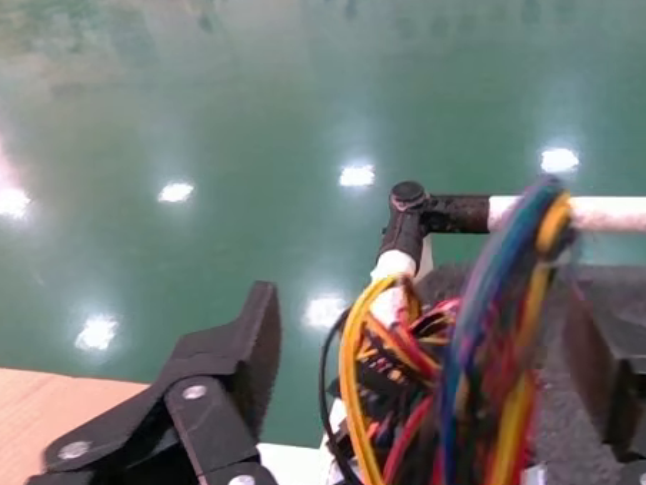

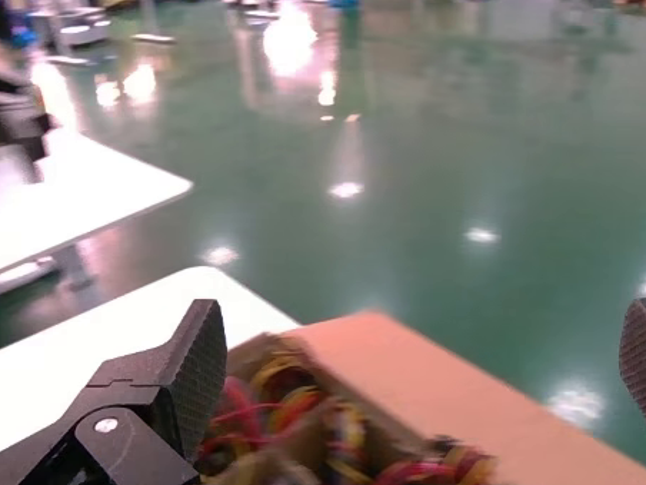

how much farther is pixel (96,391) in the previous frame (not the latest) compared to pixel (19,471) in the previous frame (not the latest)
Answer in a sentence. From the camera, pixel (96,391) in the previous frame (not the latest) is more distant than pixel (19,471) in the previous frame (not the latest) by 8.1cm.
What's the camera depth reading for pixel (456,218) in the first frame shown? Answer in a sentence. Pixel (456,218) in the first frame shown is at a depth of 45.9cm.
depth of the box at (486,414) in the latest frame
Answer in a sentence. The distance from the camera to the box at (486,414) in the latest frame is 49.9cm.
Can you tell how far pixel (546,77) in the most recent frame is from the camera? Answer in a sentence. Pixel (546,77) in the most recent frame lies at roughly 419.4cm from the camera.
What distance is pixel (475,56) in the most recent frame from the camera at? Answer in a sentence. Measured from the camera, pixel (475,56) in the most recent frame is 465.6cm away.
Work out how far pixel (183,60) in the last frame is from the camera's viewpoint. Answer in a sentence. The z-distance from the camera to pixel (183,60) in the last frame is 494.1cm.
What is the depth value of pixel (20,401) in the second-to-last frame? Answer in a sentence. The distance between the lens and pixel (20,401) in the second-to-last frame is 46.6cm.
